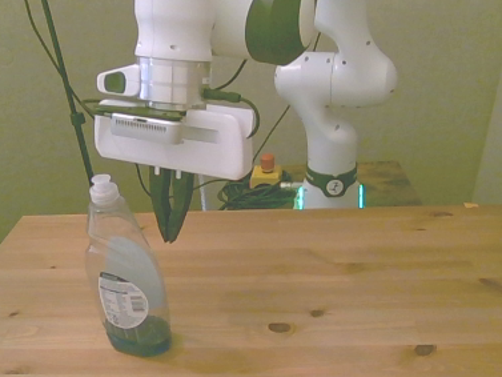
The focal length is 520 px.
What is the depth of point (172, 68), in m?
0.557
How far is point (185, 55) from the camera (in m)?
0.556
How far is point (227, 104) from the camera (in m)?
0.586
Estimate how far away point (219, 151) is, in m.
0.593
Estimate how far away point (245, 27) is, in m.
0.587
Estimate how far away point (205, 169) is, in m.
0.608
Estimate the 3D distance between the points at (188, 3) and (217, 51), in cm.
10.3
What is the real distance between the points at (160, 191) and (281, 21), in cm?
24.3
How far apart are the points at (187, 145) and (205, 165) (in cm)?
3.2
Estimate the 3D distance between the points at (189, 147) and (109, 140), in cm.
11.0
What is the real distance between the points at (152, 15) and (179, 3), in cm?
3.1
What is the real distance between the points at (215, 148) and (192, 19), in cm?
13.7
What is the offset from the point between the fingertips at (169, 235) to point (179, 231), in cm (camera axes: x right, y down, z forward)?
1.3, -0.5, -0.6
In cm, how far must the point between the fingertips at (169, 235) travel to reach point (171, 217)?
3.2
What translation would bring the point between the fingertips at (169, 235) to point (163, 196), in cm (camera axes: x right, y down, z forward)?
-0.4, -4.8, -2.8
